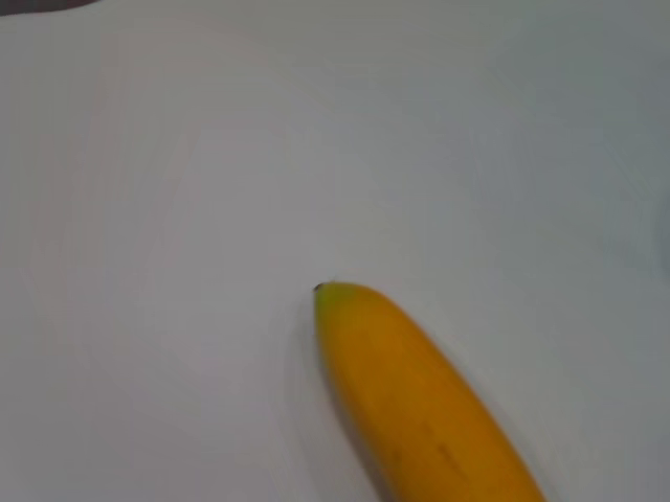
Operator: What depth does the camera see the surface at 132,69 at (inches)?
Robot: The surface at 132,69 is at a depth of 13.1 in.
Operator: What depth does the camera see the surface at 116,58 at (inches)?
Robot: The surface at 116,58 is at a depth of 13.4 in.
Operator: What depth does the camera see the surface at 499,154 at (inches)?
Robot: The surface at 499,154 is at a depth of 10.8 in.
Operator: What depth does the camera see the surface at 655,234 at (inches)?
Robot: The surface at 655,234 is at a depth of 9.9 in.
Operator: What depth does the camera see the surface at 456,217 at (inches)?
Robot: The surface at 456,217 is at a depth of 9.9 in.
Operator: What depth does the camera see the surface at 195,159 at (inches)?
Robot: The surface at 195,159 is at a depth of 11.0 in.
